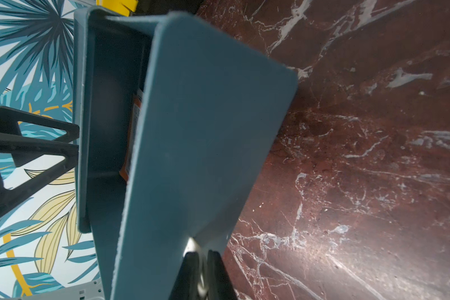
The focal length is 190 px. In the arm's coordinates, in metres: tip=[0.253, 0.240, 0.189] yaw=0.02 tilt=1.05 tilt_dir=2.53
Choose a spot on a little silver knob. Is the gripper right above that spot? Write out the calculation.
Little silver knob: at (192, 246)
Spot straight below the gripper: (343, 213)
Gap right in the image ~ -0.006 m
Gap up in the image ~ 0.005 m (measured in the arm's xy plane; from this camera angle, the point appears below the landing spot)
Image right, in the arm's axes = (cos(yaw), sin(yaw)) = (cos(0.02), sin(0.02)) = (1.000, 0.020)
Image up, in the arm's axes = (-sin(yaw), cos(yaw)) = (-0.020, 1.000)
Move = gap right * image right + gap up * image up = -0.006 * (1.000, 0.020) + 0.005 * (-0.020, 1.000) = (-0.006, 0.005) m
Goal = tip + move = (0.253, 0.240) + (-0.006, 0.005) = (0.247, 0.245) m
Distance to move = sqrt((-0.006)**2 + 0.005**2) = 0.008 m
Lined up (within 0.02 m)? 0.008 < 0.02, so yes
